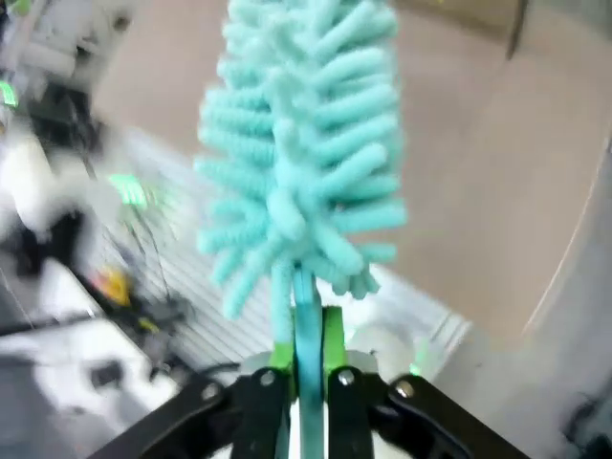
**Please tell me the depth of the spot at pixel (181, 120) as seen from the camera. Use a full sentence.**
The spot at pixel (181, 120) sits 68.0cm from the camera.

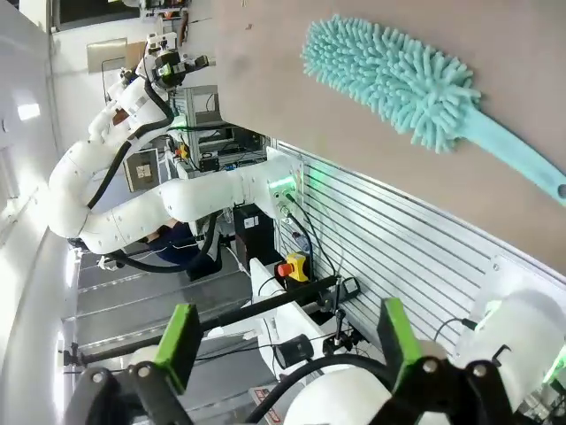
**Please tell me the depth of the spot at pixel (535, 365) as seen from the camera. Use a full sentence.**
The spot at pixel (535, 365) sits 28.1cm from the camera.

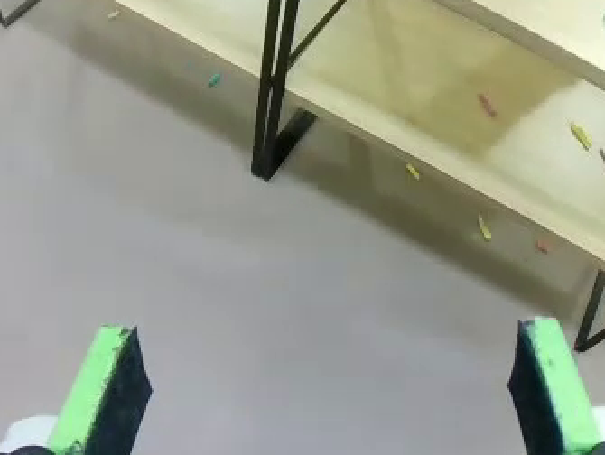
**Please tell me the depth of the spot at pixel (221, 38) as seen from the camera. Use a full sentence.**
The spot at pixel (221, 38) sits 59.3cm from the camera.

